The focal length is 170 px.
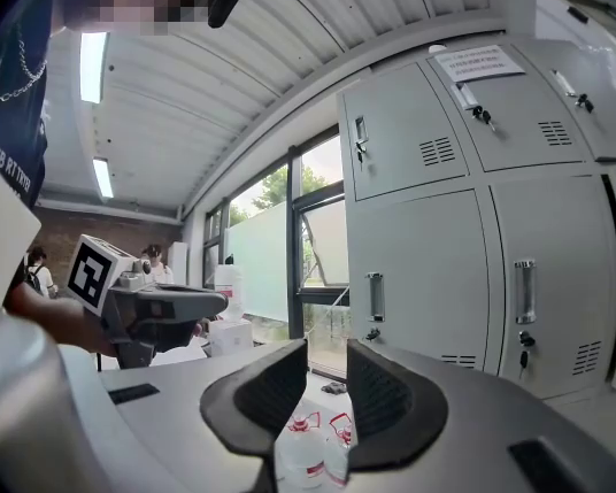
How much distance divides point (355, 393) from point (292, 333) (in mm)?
1555

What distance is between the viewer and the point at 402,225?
334 mm

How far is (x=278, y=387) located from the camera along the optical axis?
0.070 metres

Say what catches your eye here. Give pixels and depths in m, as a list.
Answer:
- handle [376, 297]: 0.353 m

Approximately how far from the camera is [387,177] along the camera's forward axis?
1.210ft

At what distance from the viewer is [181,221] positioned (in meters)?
3.831

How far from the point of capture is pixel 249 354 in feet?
0.249

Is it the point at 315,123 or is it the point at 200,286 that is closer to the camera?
the point at 315,123

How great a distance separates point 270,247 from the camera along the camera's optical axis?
1.941 m

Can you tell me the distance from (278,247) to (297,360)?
1.779 meters

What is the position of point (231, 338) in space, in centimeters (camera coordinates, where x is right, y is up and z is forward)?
(-64.0, -74.4, 127.0)

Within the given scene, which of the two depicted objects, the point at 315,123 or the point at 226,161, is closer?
the point at 315,123

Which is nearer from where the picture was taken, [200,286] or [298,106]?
[298,106]

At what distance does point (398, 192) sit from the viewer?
0.349 metres

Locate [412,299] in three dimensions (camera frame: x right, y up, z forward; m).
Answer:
(0.207, -0.105, 0.301)

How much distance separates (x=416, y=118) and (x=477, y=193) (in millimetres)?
240

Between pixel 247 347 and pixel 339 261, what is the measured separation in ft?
3.625

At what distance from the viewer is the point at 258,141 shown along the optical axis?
1774 millimetres
